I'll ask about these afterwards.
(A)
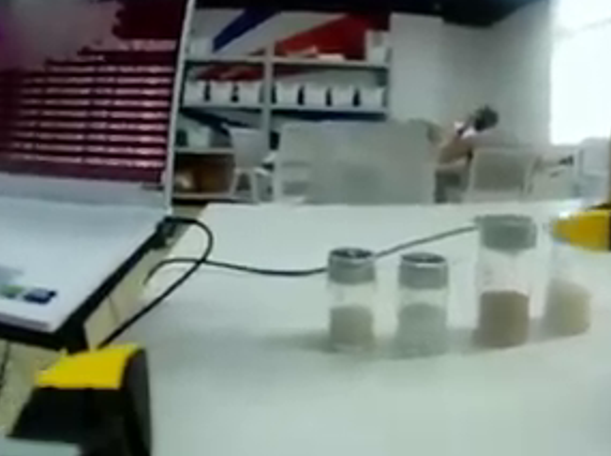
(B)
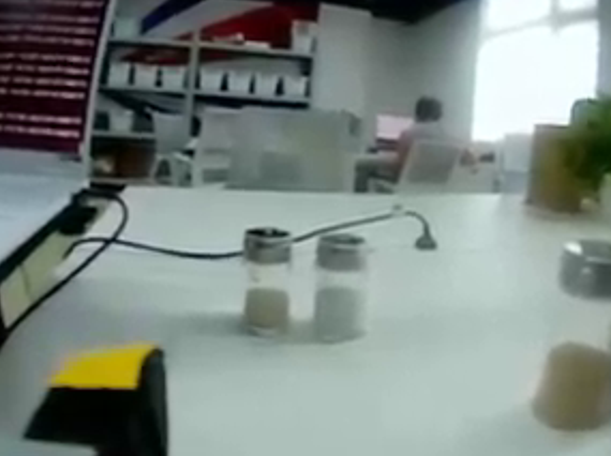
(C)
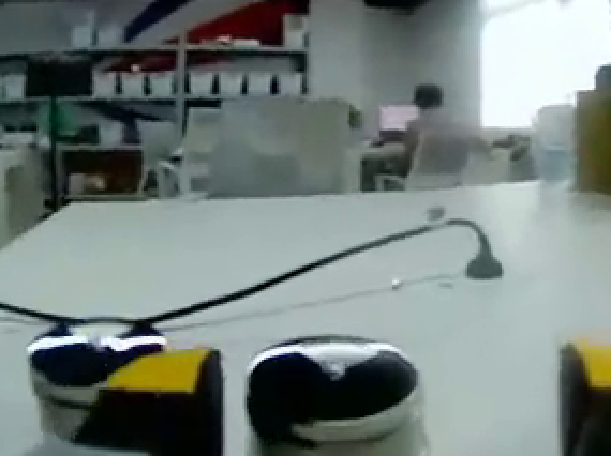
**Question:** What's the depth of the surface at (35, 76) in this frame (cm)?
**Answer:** 307.6 centimeters

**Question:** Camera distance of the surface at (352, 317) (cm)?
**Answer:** 35.4 centimeters

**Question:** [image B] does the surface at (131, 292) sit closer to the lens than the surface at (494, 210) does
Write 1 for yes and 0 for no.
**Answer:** 1

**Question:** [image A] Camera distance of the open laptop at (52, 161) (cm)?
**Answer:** 41.2 centimeters

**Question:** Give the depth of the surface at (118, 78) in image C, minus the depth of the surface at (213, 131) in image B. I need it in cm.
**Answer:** 187.4 centimeters

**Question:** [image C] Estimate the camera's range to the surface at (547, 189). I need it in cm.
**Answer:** 97.8 centimeters

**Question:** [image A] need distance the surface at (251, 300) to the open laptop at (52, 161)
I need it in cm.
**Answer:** 28.0 centimeters

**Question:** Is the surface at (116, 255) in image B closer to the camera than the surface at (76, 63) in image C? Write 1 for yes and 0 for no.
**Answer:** 1

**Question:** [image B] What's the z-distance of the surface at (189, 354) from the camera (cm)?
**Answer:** 35.7 centimeters

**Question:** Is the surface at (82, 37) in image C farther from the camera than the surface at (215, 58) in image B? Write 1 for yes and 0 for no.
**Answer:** 0

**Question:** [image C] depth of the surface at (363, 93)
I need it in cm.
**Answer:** 516.3 centimeters

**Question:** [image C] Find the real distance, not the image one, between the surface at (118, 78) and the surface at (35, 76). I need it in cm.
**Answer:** 156.9 centimeters

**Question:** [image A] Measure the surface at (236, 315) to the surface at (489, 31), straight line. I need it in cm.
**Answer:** 582.2 centimeters

